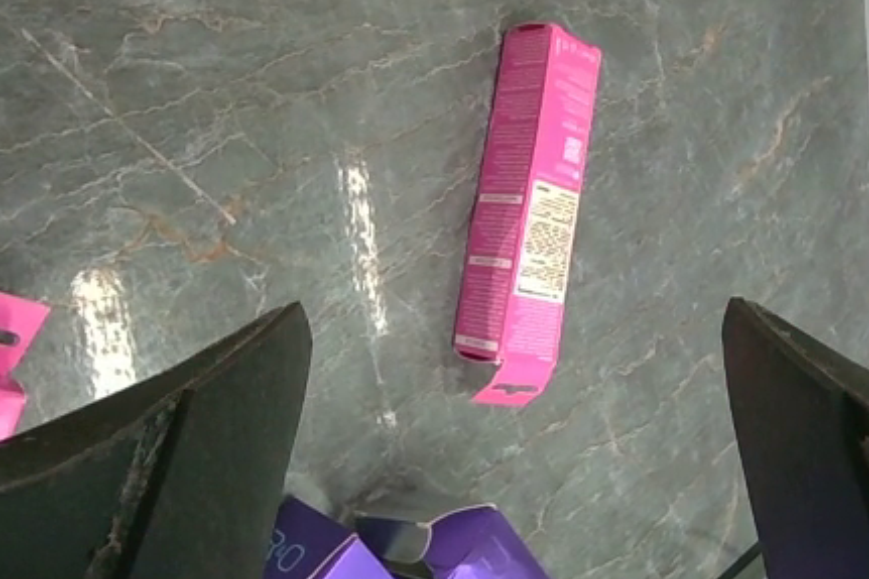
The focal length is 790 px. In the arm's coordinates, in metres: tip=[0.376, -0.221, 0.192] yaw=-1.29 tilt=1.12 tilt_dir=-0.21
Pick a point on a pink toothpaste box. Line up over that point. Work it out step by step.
Pink toothpaste box: at (537, 146)
Where the gripper would land: (161, 293)
Error right in the image ≈ 0.154 m
Error up in the image ≈ 0.063 m
Image right, in the arm's axes = (cos(yaw), sin(yaw)) = (cos(-1.29), sin(-1.29)) = (0.277, -0.961)
Image up, in the arm's axes = (-sin(yaw), cos(yaw)) = (0.961, 0.277)
Move = error right · image right + error up · image up = 0.154 · (0.277, -0.961) + 0.063 · (0.961, 0.277) = (0.103, -0.131) m
Target = tip + move = (0.376, -0.221) + (0.103, -0.131) = (0.479, -0.352) m
Distance to move = √(0.103² + (-0.131)²) = 0.167 m
Lined up to begin with (within 0.02 m)? 0.167 ≥ 0.02, so no
